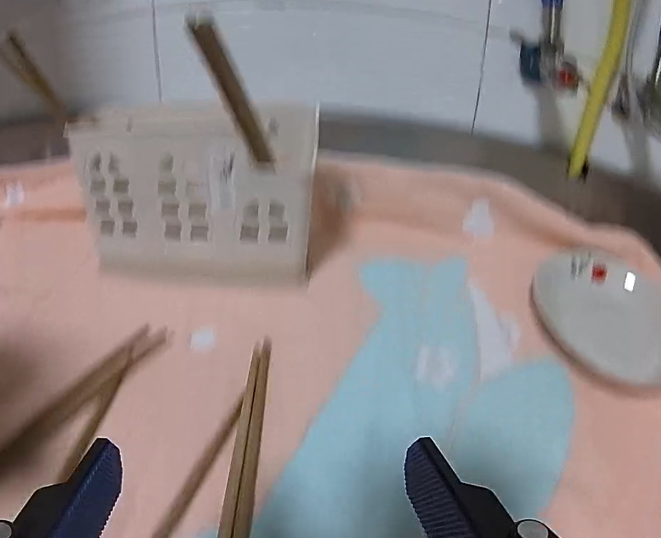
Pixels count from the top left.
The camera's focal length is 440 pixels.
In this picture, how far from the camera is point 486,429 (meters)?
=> 0.270 m.
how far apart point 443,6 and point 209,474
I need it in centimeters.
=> 43.8 cm.
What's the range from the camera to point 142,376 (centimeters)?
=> 27.8 cm.
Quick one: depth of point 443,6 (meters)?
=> 0.365 m.
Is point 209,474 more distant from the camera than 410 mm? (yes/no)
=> No.
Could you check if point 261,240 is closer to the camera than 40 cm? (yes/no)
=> Yes.
